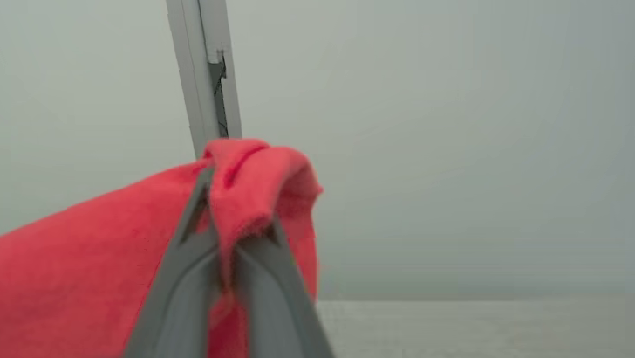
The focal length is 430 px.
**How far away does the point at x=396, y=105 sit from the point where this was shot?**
Close to 0.532 metres.

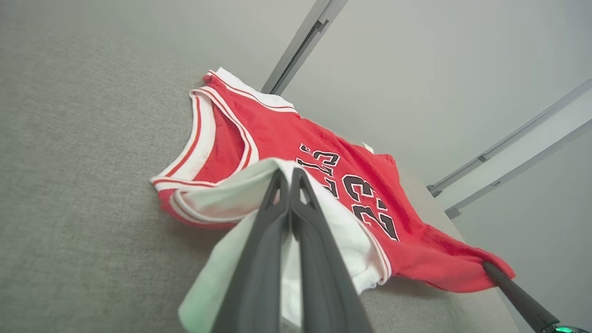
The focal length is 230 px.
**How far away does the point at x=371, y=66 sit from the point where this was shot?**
Close to 0.698 metres.

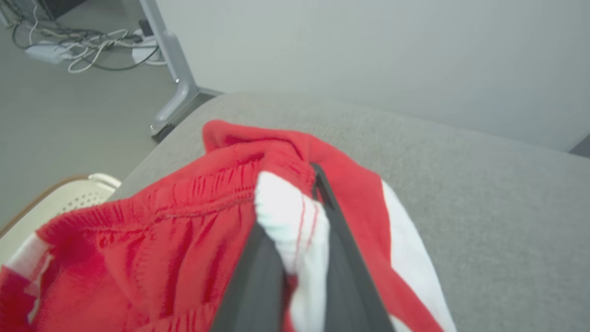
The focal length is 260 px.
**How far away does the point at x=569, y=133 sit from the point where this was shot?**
Close to 0.454 metres.

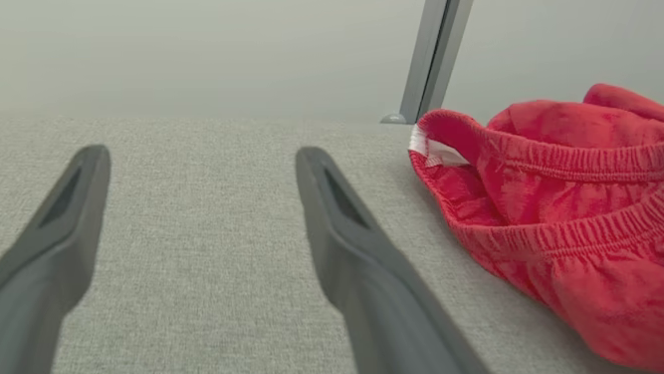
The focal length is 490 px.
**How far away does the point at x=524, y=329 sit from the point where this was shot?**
Close to 0.281 metres.

